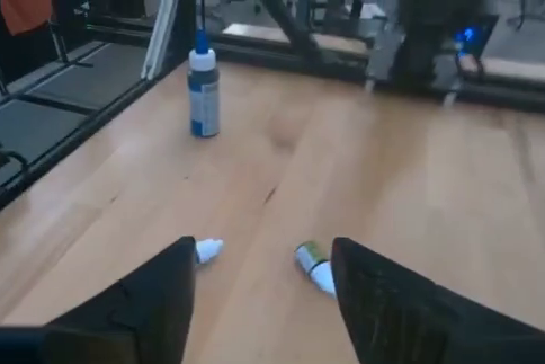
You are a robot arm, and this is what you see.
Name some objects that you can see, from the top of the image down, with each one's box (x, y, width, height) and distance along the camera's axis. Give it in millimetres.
- blue glue bottle: [188, 29, 32, 108], 379 mm
- small white bottle: [196, 239, 28, 26], 286 mm
- small white bottle: [295, 241, 41, 57], 275 mm

